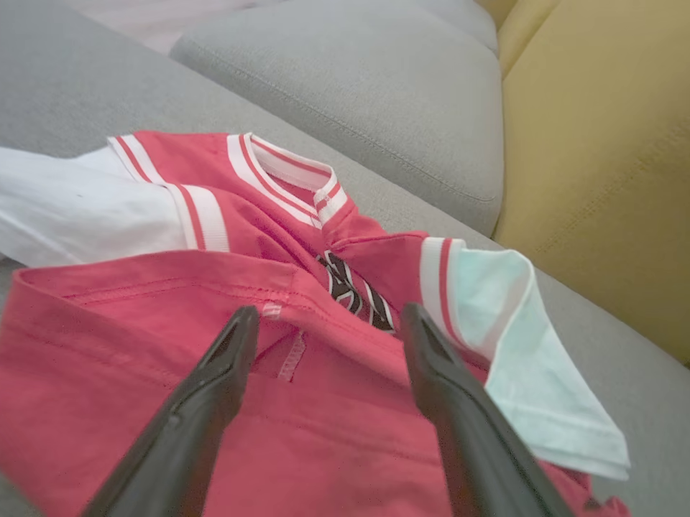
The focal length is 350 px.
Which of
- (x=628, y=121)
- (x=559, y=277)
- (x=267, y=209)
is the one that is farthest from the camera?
(x=559, y=277)

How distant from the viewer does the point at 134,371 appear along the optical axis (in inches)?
4.68

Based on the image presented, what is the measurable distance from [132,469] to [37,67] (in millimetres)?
338

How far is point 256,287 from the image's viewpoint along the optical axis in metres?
0.136

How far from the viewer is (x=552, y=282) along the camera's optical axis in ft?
1.260

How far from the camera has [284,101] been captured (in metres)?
0.499

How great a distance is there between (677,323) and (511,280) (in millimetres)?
457

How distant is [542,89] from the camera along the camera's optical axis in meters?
0.784

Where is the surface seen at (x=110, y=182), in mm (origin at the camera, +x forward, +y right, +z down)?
(164, -112, -36)

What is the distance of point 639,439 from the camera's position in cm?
25.0

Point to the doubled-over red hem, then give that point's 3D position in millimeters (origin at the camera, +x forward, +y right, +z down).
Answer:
(151, 283), at (134, -76, 10)

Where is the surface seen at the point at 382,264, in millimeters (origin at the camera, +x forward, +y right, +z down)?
(178, 19, 3)

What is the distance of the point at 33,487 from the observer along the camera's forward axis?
98 millimetres

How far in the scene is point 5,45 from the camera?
26.4 cm

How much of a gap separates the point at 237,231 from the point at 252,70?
42.1cm

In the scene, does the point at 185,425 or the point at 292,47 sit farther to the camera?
the point at 292,47

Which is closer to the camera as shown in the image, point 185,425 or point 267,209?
point 185,425

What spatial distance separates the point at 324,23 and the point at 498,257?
682mm
